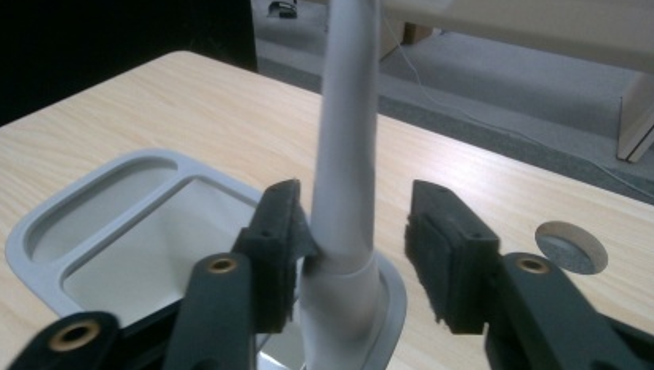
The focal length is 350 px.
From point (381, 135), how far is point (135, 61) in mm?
964

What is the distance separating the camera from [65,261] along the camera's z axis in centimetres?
12.4

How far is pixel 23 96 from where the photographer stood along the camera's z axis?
0.784m

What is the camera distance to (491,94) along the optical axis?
5.322 ft

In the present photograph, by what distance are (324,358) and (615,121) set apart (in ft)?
6.177

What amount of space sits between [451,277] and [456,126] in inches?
58.70

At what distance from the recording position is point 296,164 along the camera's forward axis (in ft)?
1.094

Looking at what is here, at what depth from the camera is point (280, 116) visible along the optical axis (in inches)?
15.32

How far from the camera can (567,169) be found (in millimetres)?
1274

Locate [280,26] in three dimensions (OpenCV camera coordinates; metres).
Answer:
(-0.288, -0.978, 2.113)

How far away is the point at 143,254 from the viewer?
6.42 inches

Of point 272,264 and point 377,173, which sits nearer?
point 272,264

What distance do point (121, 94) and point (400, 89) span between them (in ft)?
4.641

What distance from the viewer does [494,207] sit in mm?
292

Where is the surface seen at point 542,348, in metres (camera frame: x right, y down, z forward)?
(0.032, 0.024, 0.052)

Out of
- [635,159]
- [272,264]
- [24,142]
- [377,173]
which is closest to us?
[272,264]

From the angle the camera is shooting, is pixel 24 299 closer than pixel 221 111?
Yes

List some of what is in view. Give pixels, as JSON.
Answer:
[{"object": "toothbrush", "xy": [348, 153]}]
